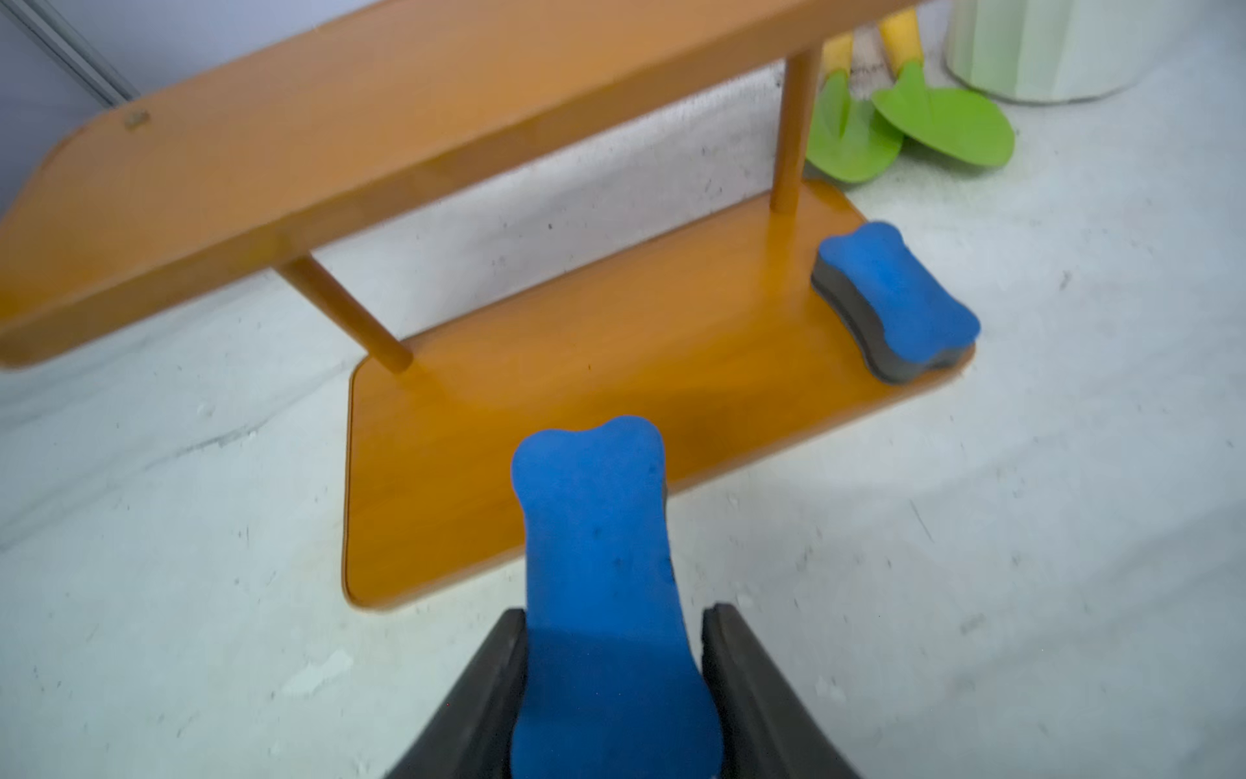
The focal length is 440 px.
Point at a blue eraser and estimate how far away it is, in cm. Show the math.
Position in the image: (915, 328)
Endpoints: (829, 238), (944, 366)
Apparent size = √((944 − 829)² + (366 − 238)²) = 172 px
Actual size ≈ 7.2 cm
Depth = focal length × actual size / apparent size = 440 × 7.2 / 172 = 18.4 cm
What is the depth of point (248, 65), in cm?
14.0
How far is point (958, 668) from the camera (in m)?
0.148
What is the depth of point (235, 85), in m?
0.134
